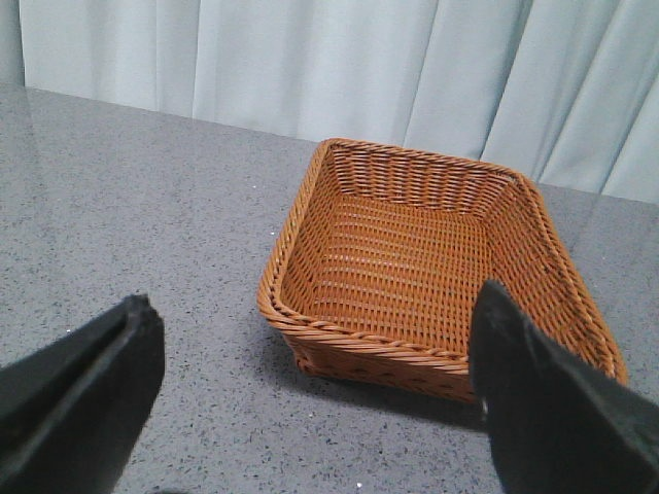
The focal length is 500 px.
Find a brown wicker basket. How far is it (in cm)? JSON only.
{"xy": [431, 258], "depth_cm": 50.5}
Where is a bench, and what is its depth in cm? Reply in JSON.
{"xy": [124, 237], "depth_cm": 47.4}
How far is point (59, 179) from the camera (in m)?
0.545
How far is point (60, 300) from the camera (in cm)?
39.1
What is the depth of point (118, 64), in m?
0.722
